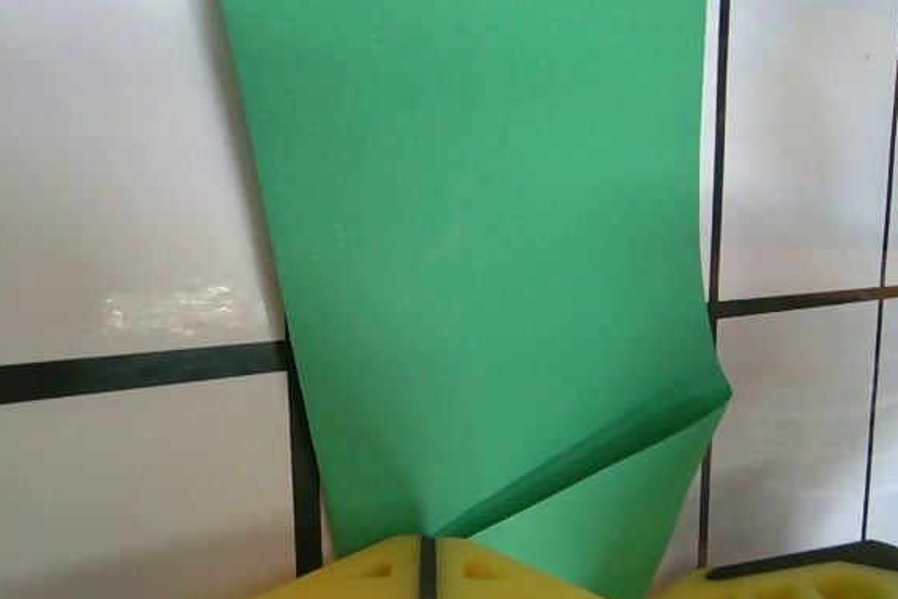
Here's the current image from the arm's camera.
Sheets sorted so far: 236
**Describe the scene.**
A green sheet with a crease near its lower end lies on a glossy white surface crossed by dark lines. Yellow pieces with black strips, likely parts of the gripper, show along the bottom edge.

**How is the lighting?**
The lighting is soft and somewhat dim, with a bright reflection on the white surface at left.

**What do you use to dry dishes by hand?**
A dish towel.

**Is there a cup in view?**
No, there is no cup in view.

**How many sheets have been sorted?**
236 sheets have been sorted so far.

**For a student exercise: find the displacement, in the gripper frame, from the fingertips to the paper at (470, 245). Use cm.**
right by 1 centimeter, then up by 4 centimeters, then forward by 2 centimeters

